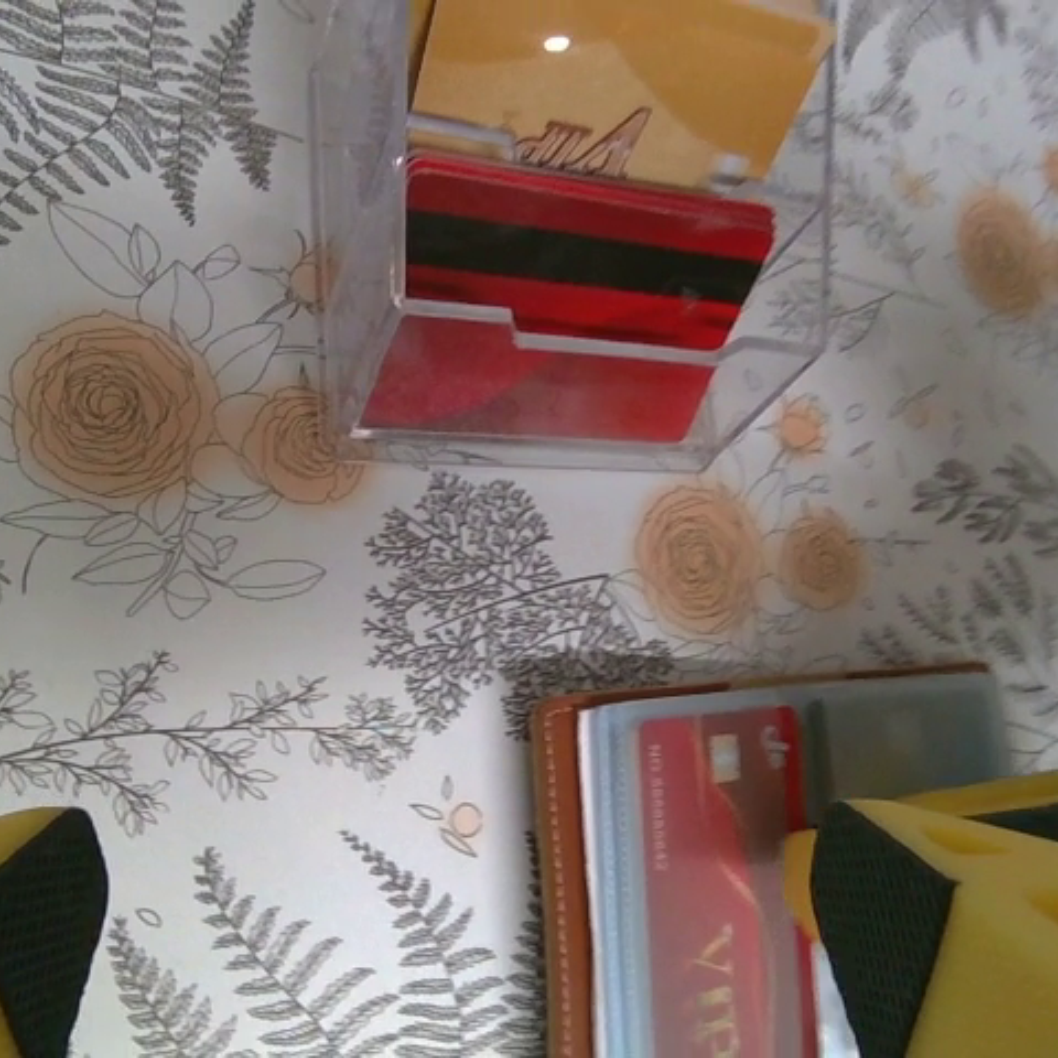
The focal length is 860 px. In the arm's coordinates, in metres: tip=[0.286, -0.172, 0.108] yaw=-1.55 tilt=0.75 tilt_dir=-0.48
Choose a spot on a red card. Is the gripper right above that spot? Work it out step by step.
Red card: at (724, 781)
Going straight down, the gripper lands at: (272, 776)
Error right in the picture ≈ 0.103 m
Error up in the picture ≈ -0.005 m
Picture right, in the arm's axes = (cos(yaw), sin(yaw)) = (cos(-1.55), sin(-1.55)) = (0.021, -1.000)
Picture up, in the arm's axes = (-sin(yaw), cos(yaw)) = (1.000, 0.021)
Move = error right · picture right + error up · picture up = 0.103 · (0.021, -1.000) + (-0.005) · (1.000, 0.021) = (-0.003, -0.103) m
Goal = tip + move = (0.286, -0.172) + (-0.003, -0.103) = (0.283, -0.275) m
Distance to move = √((-0.003)² + (-0.103)²) = 0.103 m
Lined up (within 0.02 m)? 0.103 ≥ 0.02, so no
